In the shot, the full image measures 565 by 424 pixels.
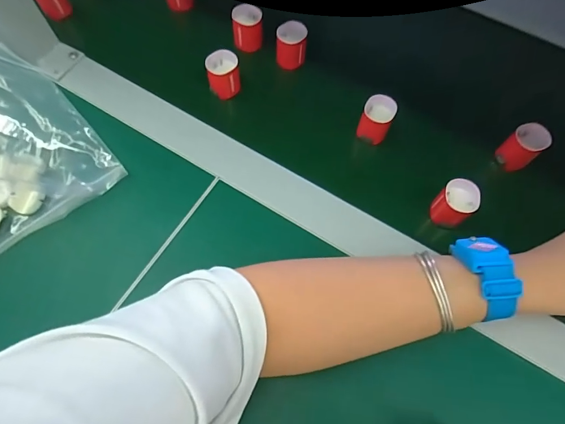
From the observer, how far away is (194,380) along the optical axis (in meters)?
0.174

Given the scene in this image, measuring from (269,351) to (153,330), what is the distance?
83mm

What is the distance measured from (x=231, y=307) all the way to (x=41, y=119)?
10.82 inches

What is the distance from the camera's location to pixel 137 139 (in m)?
0.351

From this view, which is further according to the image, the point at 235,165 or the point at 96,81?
the point at 96,81

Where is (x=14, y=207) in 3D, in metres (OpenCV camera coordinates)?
(-0.226, -0.004, 0.319)

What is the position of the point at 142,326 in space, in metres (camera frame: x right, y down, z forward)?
(-0.066, 0.054, 0.179)

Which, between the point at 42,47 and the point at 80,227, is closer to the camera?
the point at 80,227

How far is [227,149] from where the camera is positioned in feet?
1.164

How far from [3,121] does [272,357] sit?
0.330 m

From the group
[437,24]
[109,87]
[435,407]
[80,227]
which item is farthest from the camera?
[437,24]

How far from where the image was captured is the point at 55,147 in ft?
1.123

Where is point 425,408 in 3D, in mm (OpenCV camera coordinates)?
(105, 145, 278)

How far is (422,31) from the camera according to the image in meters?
0.585

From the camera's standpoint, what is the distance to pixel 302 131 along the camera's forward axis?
50.5 centimetres

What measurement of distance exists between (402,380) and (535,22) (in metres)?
0.708

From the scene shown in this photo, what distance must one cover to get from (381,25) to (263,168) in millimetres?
404

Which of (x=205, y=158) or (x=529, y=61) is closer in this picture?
(x=205, y=158)

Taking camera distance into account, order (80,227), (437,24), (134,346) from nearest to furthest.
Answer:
(134,346) < (80,227) < (437,24)

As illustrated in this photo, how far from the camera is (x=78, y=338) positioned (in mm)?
157

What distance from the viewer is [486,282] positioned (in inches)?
9.62

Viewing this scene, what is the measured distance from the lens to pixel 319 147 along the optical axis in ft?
1.686

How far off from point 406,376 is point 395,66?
19.91 inches
